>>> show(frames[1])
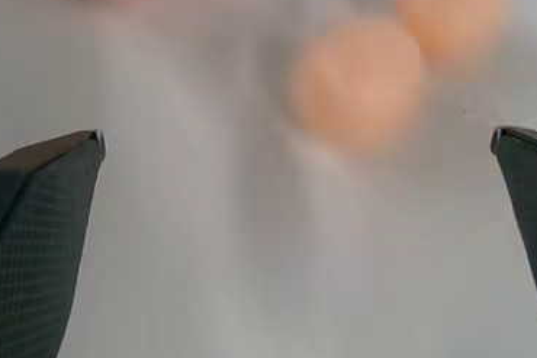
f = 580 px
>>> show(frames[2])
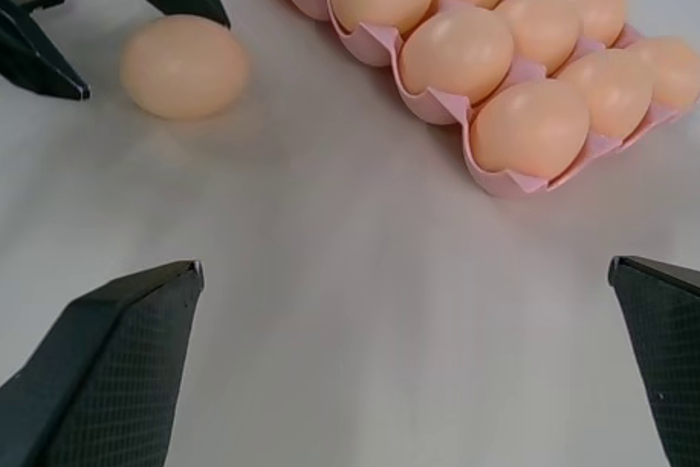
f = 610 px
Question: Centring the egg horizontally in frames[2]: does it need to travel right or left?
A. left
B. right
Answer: B

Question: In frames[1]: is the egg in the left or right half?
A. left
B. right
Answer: B

